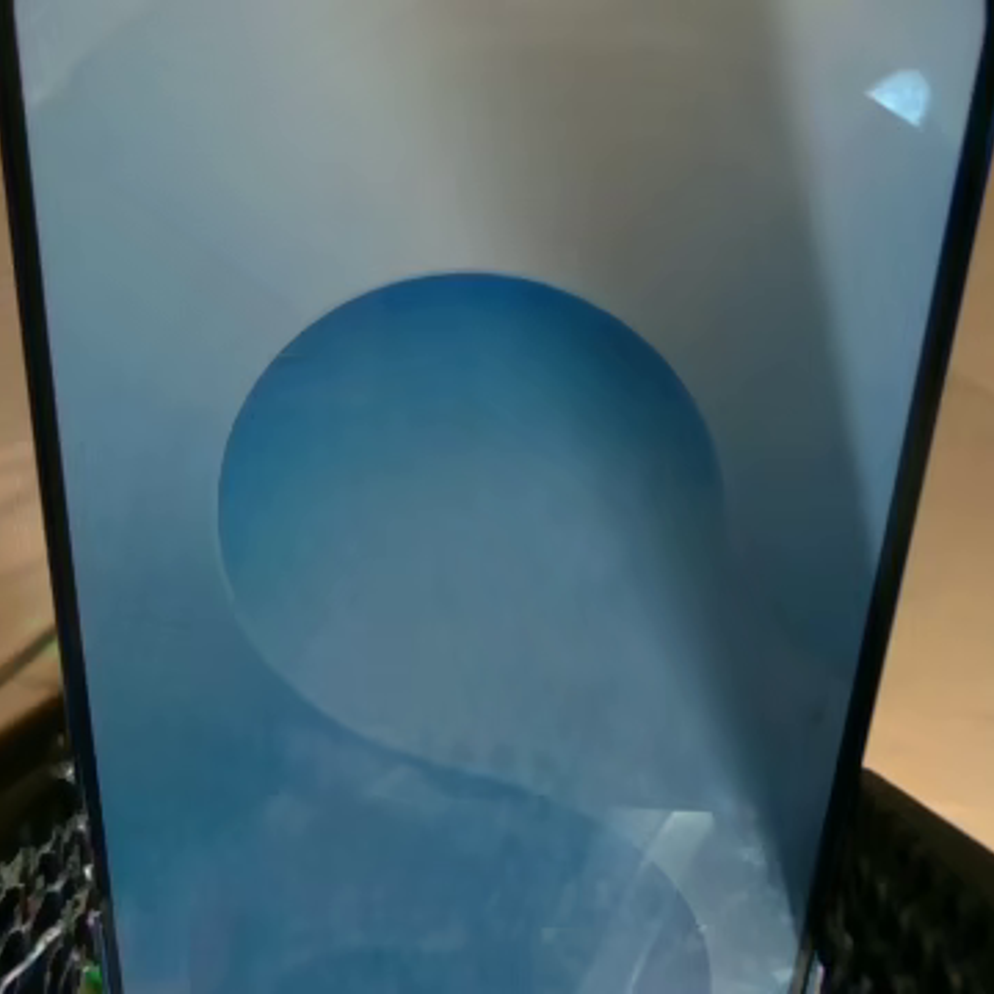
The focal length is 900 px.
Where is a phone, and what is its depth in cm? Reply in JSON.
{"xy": [490, 266], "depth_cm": 6.6}
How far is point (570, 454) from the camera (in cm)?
7.1
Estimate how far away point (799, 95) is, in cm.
6.2
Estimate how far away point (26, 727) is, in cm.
47.4
